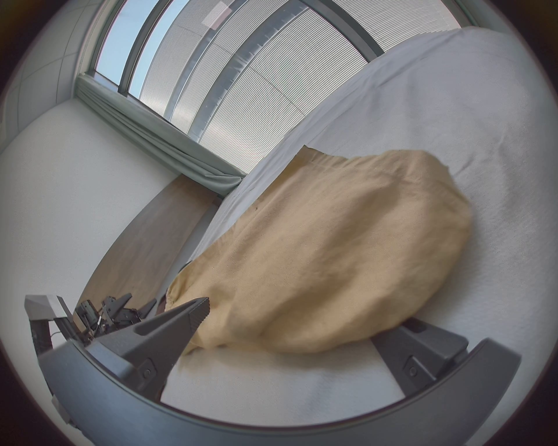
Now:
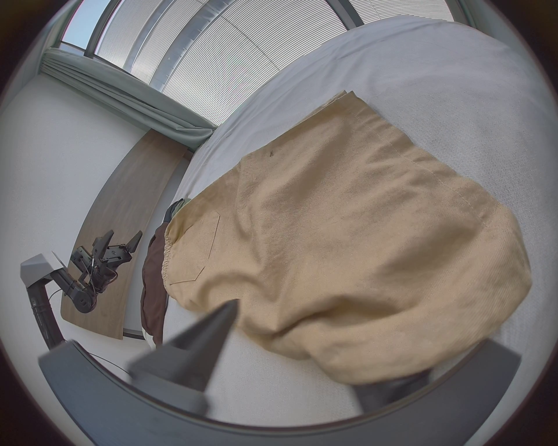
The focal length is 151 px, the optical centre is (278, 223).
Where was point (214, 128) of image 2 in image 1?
[243, 176]
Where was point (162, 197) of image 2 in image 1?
[185, 243]
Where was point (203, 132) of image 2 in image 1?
[232, 180]
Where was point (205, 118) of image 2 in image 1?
[235, 165]
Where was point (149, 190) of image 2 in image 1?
[173, 236]
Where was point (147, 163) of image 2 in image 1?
[175, 207]
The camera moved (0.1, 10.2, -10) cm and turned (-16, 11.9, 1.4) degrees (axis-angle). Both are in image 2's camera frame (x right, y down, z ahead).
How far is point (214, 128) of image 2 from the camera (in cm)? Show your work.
Match in image 1: (243, 176)
Lens distortion: too large to triangulate
Depth by eye ≈ 105.6 cm
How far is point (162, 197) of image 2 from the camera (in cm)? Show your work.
Match in image 1: (185, 243)
Lens distortion: too large to triangulate
Depth by eye ≈ 89.4 cm
